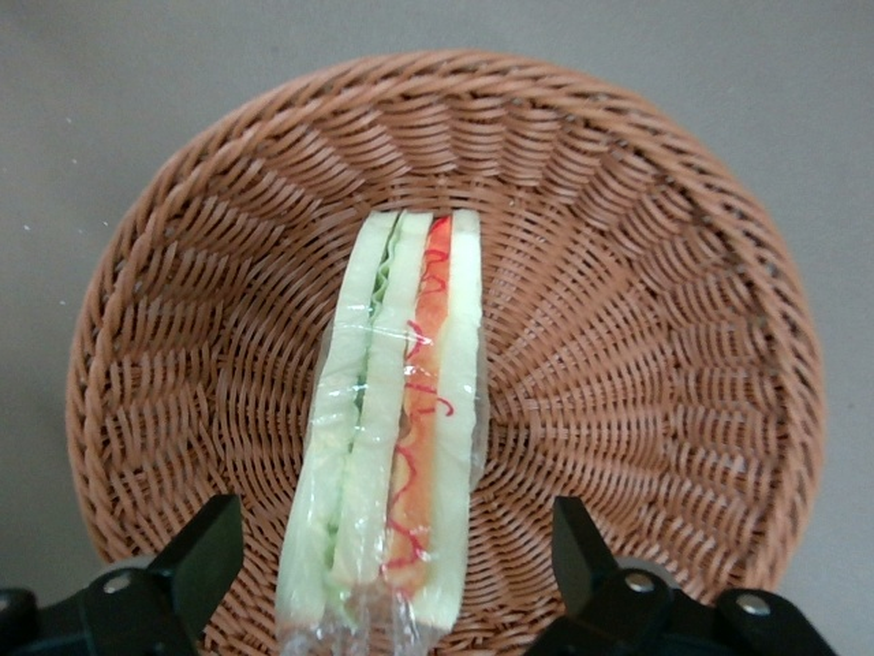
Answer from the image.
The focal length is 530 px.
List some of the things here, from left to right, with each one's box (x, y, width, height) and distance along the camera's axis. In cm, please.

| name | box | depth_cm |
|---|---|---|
| brown wicker basket | [67, 51, 756, 604] | 24.1 |
| wrapped sandwich | [276, 210, 212, 443] | 13.9 |

